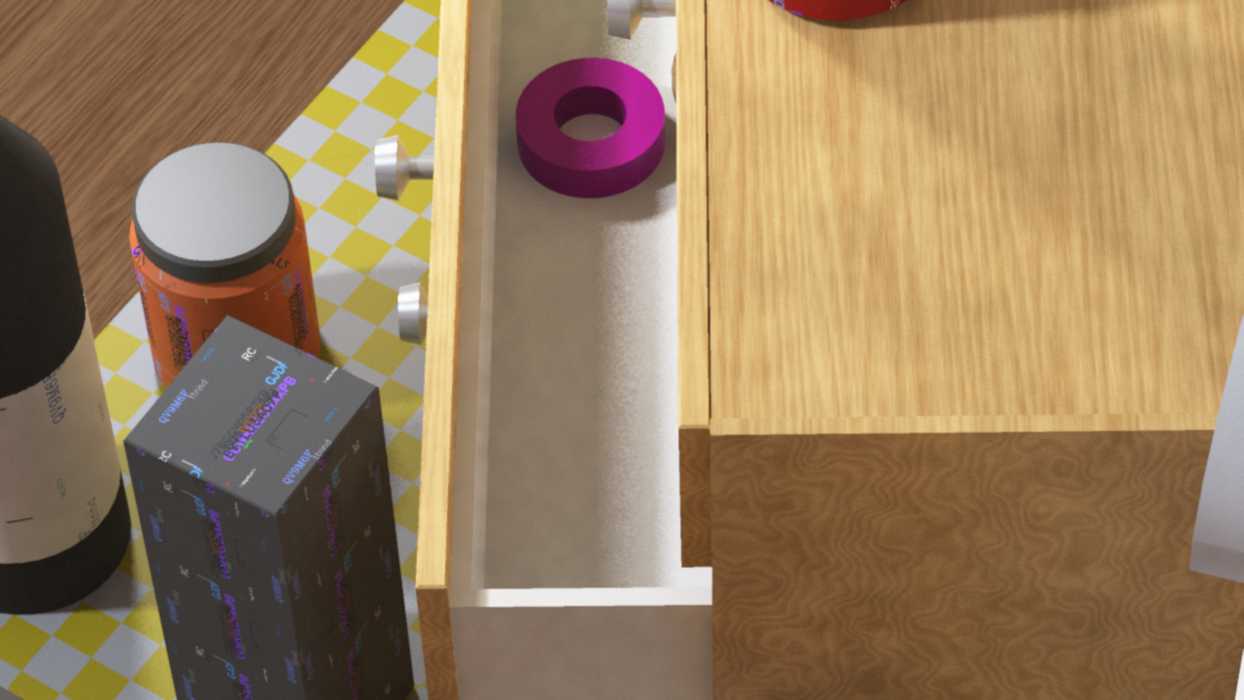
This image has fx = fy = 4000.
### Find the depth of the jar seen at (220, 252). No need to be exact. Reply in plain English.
That's 6 ft.

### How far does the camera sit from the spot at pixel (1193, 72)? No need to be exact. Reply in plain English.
That's 5 ft.

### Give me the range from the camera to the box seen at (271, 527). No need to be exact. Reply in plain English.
About 5 ft.

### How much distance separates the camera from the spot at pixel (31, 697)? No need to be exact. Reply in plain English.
The camera is 6 ft from the spot at pixel (31, 697).

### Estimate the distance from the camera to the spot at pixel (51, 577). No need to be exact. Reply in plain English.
The camera is 6 ft from the spot at pixel (51, 577).

